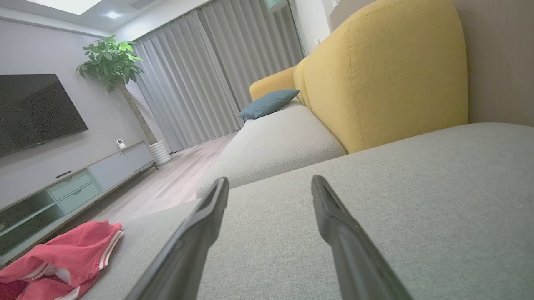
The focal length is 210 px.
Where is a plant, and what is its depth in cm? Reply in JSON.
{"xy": [110, 66], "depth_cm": 282.1}
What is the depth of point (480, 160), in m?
0.290
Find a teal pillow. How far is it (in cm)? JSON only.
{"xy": [268, 104], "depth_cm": 173.1}
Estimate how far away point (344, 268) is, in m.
0.068
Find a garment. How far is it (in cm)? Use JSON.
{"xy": [52, 274], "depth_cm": 36.0}
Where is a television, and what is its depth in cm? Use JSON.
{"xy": [39, 116], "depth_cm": 205.8}
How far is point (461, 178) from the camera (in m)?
0.269
